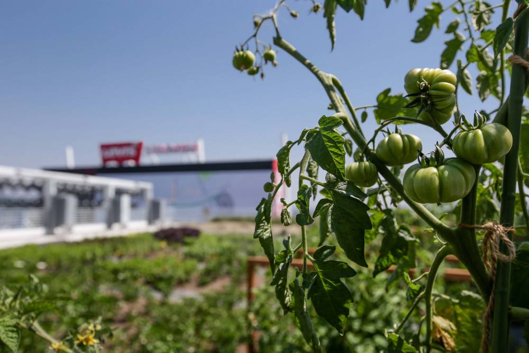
Prompt: the depth at the green tomato at pixel (439, 181)? In inches, please.
Response: 19.3

Prompt: the depth at the tomato leaf at pixel (350, 225)? In inches, please.
Response: 20.7

Prompt: Find the true width of the tomato leaf at pixel (350, 225). In inches, please.
Response: 1.7

Prompt: I need the length of the green tomato at pixel (439, 181). In inches, please.
Response: 2.9

